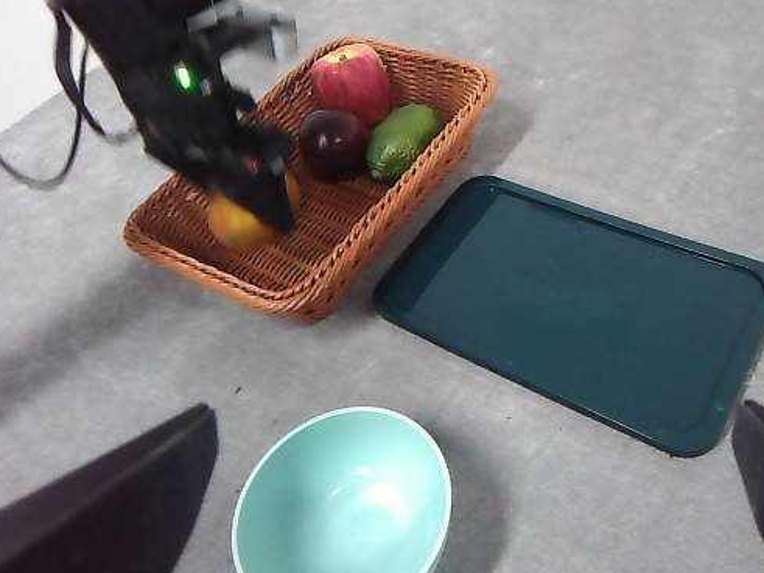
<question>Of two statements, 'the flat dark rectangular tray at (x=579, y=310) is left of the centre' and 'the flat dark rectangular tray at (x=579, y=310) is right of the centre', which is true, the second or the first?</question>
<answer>the second</answer>
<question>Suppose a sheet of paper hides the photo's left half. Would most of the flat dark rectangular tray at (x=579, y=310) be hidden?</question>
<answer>no</answer>
